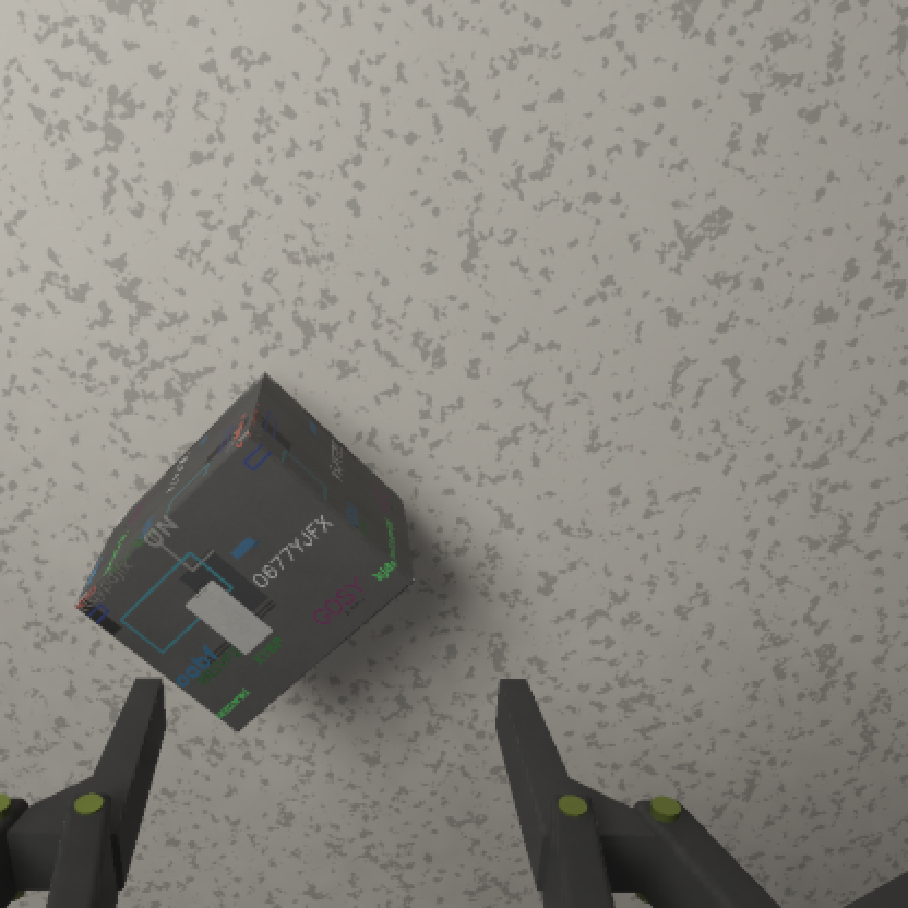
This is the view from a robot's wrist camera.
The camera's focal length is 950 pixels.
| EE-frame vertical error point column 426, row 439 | Up by 13 mm |
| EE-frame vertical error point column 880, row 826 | Down by 143 mm |
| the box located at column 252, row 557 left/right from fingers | Left by 21 mm |
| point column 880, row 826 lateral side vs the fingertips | Right |
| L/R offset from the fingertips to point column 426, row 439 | Right by 30 mm |
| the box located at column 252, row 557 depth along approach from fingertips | 66 mm |
